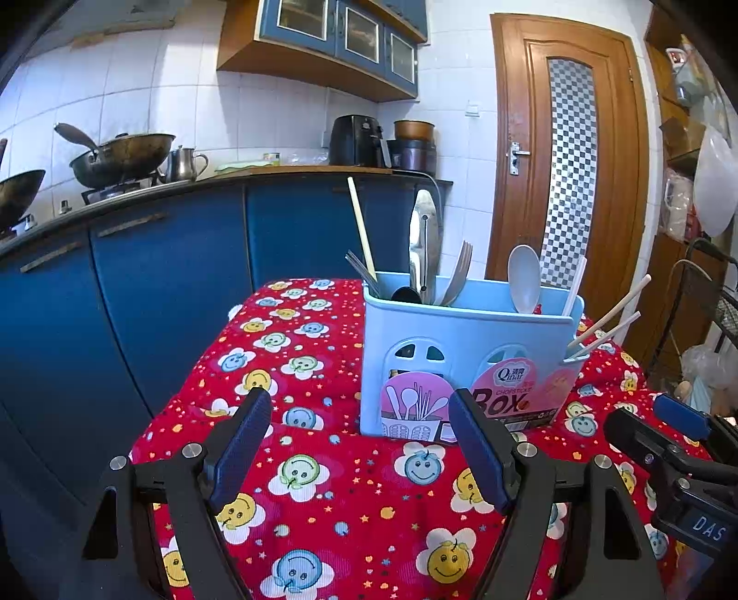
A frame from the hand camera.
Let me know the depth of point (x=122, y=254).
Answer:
40.7 cm
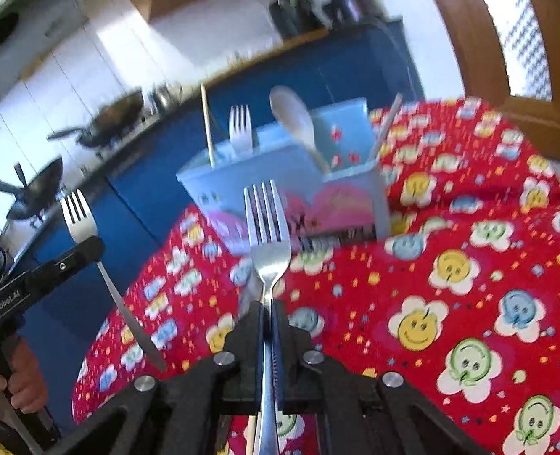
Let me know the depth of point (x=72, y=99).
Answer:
81.3 cm
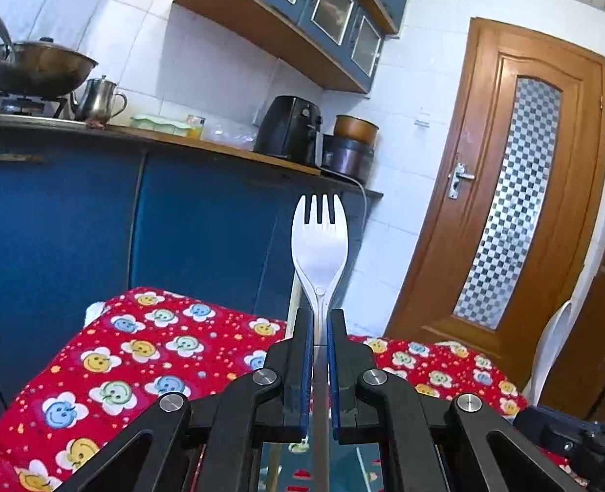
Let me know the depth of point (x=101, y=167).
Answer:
45.3 cm
